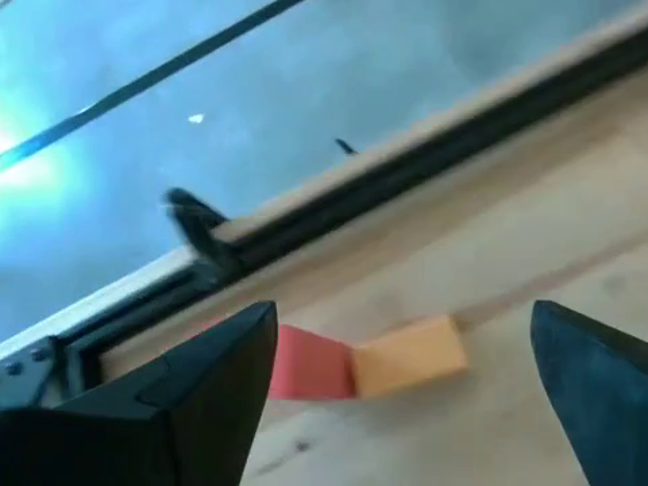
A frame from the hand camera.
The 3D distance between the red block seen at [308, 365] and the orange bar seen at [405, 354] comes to 0.068 meters.
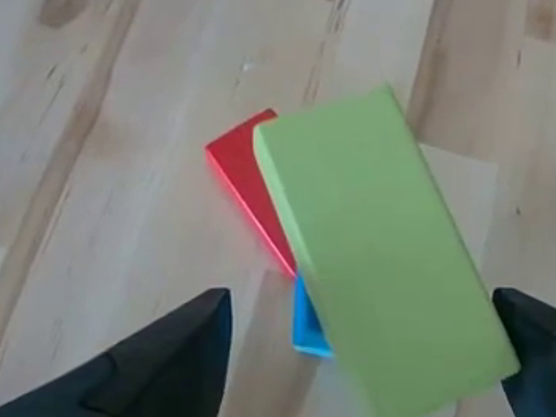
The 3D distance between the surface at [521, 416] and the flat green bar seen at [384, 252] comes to 0.039 meters.
